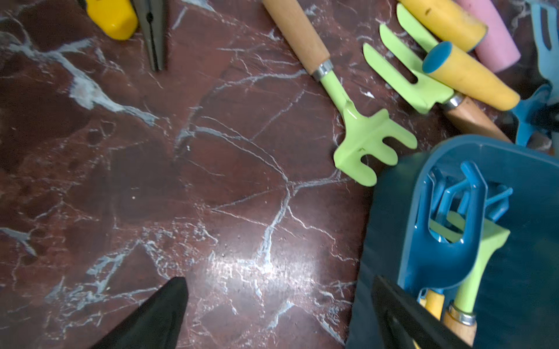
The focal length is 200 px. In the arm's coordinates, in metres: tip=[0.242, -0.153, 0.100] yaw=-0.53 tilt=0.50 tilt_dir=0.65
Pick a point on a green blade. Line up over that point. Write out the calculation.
Green blade: at (410, 23)
Going straight down, the gripper lands at: (259, 230)
Offset right in the picture ≈ 0.155 m
Offset up in the picture ≈ 0.193 m
Picture right, in the arm's axes = (cos(yaw), sin(yaw)) = (cos(-0.53), sin(-0.53)) = (0.863, -0.506)
Picture up, in the arm's axes = (-sin(yaw), cos(yaw)) = (0.506, 0.863)
Move = offset right × picture right + offset up × picture up = 0.155 × (0.863, -0.506) + 0.193 × (0.506, 0.863) = (0.231, 0.088) m
Target = tip + move = (0.242, -0.153) + (0.231, 0.088) = (0.473, -0.065) m
Distance to move = √(0.231² + 0.088²) = 0.247 m
Already lined up (within 0.02 m)? 0.247 ≥ 0.02, so no
